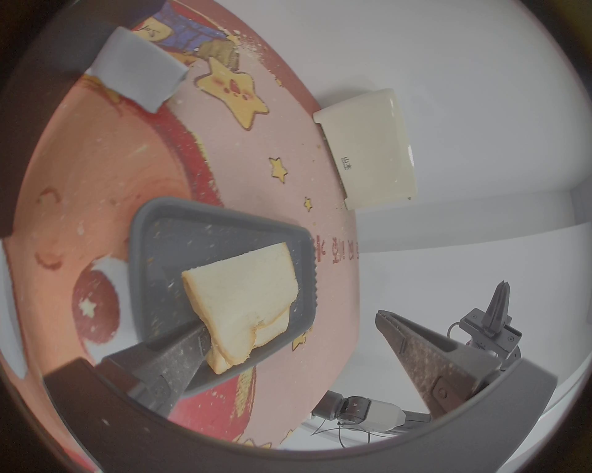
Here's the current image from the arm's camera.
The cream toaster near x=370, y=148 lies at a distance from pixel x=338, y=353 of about 39.7 cm.
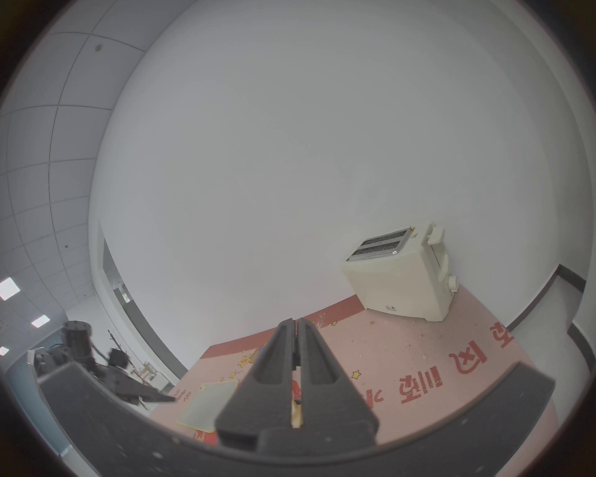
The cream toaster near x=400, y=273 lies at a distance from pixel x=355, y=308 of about 23.3 cm.
